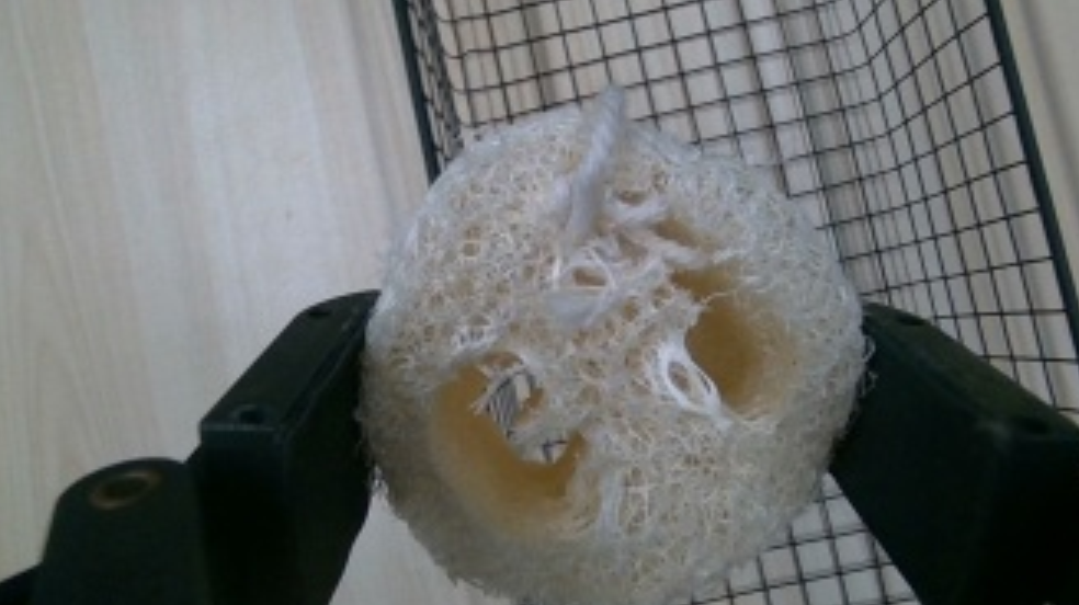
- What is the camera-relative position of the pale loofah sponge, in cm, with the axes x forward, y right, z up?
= 7.0, 0.8, -0.8
